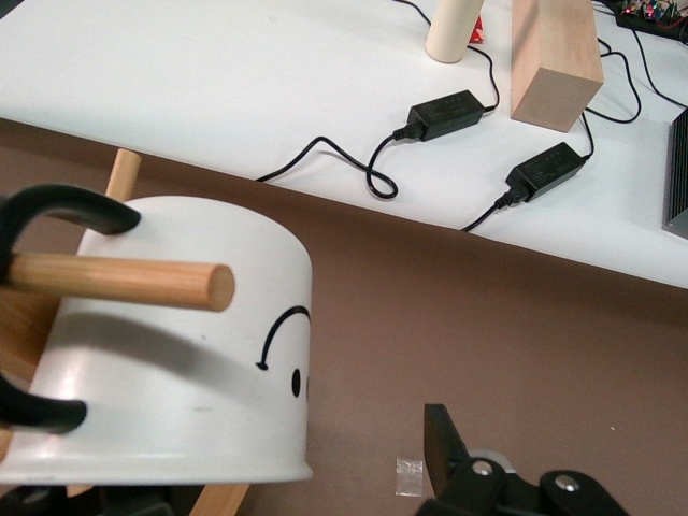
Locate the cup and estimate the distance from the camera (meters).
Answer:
[172, 407], 0.107 meters

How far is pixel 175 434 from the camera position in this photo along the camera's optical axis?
4.15 inches

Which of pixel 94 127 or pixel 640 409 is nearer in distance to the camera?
pixel 640 409

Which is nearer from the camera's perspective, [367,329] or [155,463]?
[155,463]

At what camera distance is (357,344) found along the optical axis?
1.391 feet

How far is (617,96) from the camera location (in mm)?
719

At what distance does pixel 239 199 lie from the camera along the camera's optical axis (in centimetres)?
49.5

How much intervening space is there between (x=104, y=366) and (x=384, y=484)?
320mm

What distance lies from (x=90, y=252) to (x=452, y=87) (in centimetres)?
66.3

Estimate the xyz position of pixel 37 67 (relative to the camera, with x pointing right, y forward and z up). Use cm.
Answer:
(-43.2, 57.5, 27.2)

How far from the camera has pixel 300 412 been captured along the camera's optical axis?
0.137 meters

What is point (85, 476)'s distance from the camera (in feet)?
0.317

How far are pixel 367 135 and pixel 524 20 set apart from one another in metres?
0.384

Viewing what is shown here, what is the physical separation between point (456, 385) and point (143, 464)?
0.361 metres

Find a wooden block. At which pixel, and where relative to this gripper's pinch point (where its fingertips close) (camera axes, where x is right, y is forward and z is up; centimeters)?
(553, 58), offset (30.2, 42.1, 35.2)

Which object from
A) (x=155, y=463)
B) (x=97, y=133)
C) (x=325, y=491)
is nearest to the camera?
(x=155, y=463)

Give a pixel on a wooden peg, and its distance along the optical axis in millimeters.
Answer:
(118, 281), 84 millimeters

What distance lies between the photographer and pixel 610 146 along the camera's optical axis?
25.54 inches

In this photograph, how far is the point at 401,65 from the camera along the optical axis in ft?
2.242

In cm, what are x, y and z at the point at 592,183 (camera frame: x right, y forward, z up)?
(35.8, 60.3, 11.6)
